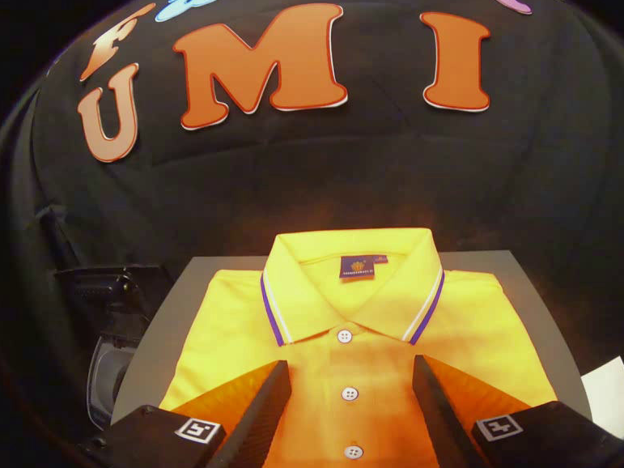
Which sits closer to the camera, the grey desk at (x=168, y=322) or the folded shirt at (x=346, y=338), in this frame? Return JSON. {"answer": "folded shirt"}
Looking at this photo, would you say the spot at pixel (x=440, y=188) is nearer to the camera than the spot at pixel (x=303, y=89)? Return JSON. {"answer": false}
Please determine how far apart the grey desk at (x=168, y=322) and the folded shirt at (x=346, y=338) are. (in inches) Roughly is fine. Return JSON. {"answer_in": 8}
Measure the straight-line distance from the spot at pixel (x=303, y=89) to the spot at pixel (x=531, y=253). (in inches) Roughly is fine. Return JSON. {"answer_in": 35}
Looking at this photo, what's the depth of the spot at pixel (x=531, y=253)? (in inches) Roughly is fine. Return JSON. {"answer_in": 25}
Let me know the depth of the spot at pixel (x=341, y=99). (in inches) Roughly is fine. Return JSON. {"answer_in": 19}
Is the spot at pixel (x=213, y=262) or is the spot at pixel (x=148, y=192) the farther one from the camera? Return JSON. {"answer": "spot at pixel (x=148, y=192)"}
